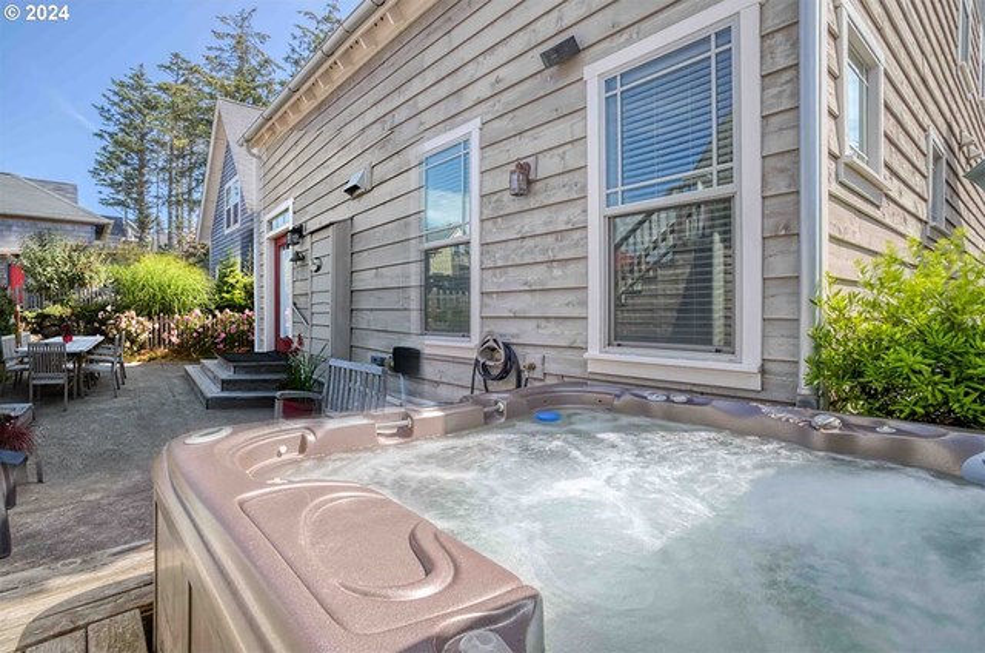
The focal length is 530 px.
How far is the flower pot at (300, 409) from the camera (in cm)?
480.5
